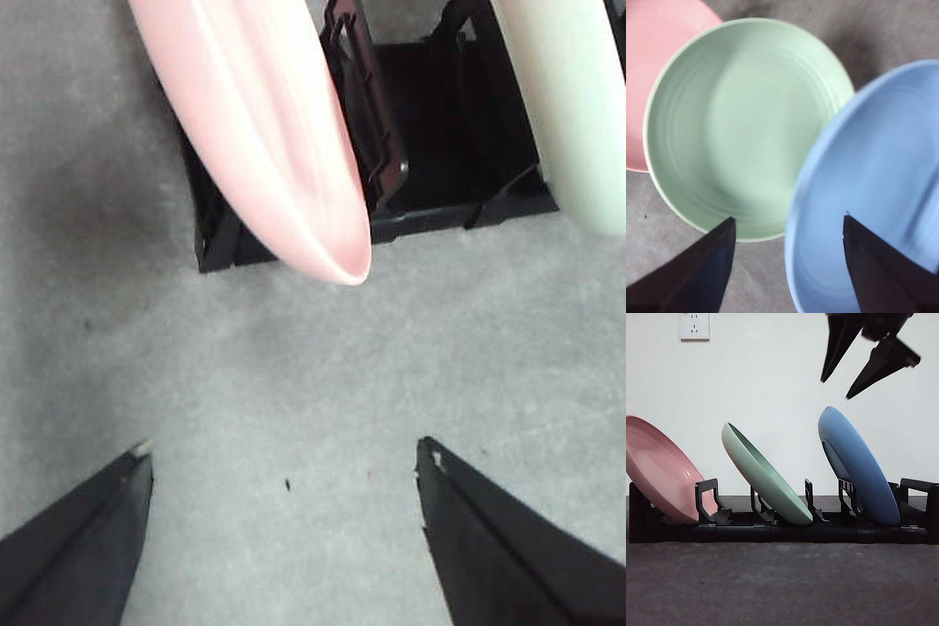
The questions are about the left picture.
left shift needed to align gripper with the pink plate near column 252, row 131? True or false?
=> True
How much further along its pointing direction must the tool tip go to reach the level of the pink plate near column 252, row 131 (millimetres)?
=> 65 millimetres
